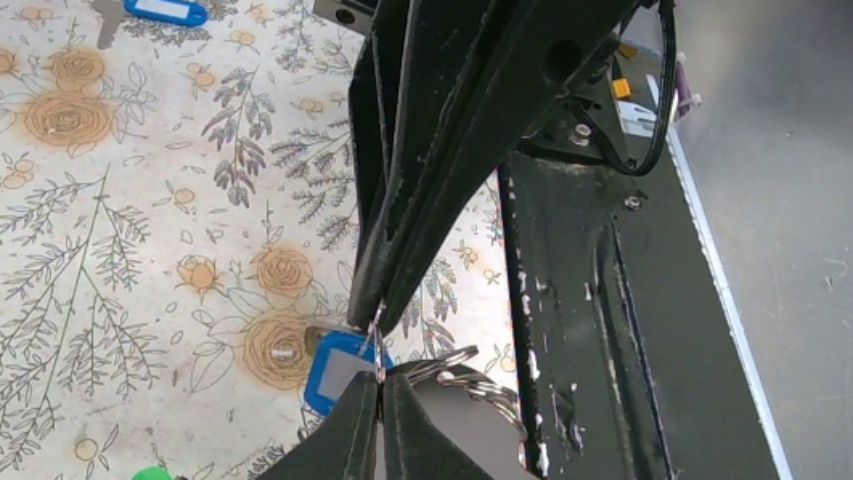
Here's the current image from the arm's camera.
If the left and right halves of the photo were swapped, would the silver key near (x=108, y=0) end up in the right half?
Yes.

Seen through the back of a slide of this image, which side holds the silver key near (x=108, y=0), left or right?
Right.

